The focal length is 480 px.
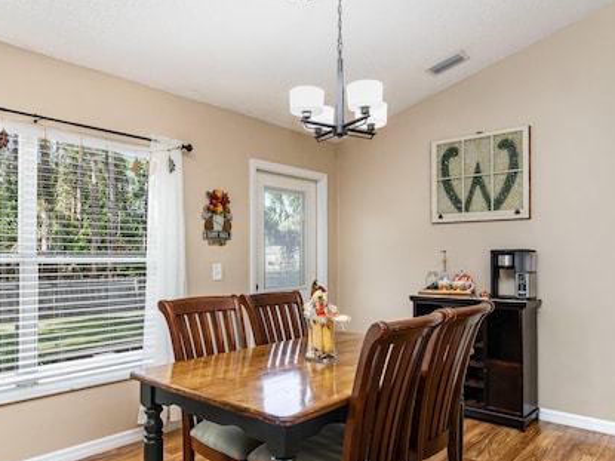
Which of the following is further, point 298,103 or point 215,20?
point 215,20

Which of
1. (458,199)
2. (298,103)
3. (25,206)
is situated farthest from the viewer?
(458,199)

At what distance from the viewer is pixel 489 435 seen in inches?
129

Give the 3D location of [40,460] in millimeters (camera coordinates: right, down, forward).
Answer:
(-1529, 1315, 2614)

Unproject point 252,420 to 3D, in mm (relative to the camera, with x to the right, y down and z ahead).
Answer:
(-180, 622, 1527)

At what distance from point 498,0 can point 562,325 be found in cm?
228

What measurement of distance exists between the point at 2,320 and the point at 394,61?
3.08 metres

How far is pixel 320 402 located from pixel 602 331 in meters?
2.74

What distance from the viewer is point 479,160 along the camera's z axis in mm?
3989

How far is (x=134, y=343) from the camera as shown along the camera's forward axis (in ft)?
10.4

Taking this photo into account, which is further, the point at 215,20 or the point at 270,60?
the point at 270,60

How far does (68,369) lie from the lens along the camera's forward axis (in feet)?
9.22

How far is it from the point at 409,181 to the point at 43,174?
2949 mm

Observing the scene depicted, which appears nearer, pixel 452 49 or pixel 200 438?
pixel 200 438

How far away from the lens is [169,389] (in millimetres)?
1779

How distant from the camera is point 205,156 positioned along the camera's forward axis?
364 cm

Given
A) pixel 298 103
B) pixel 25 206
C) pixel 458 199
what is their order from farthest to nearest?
pixel 458 199 → pixel 25 206 → pixel 298 103

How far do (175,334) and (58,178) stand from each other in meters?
1.32

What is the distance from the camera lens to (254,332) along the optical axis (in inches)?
106

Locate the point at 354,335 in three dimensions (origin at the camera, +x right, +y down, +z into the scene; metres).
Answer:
(0.29, 0.64, 2.90)

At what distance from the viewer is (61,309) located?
2.81 meters

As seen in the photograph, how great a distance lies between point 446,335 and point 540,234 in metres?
2.12

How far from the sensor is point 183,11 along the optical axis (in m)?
2.68
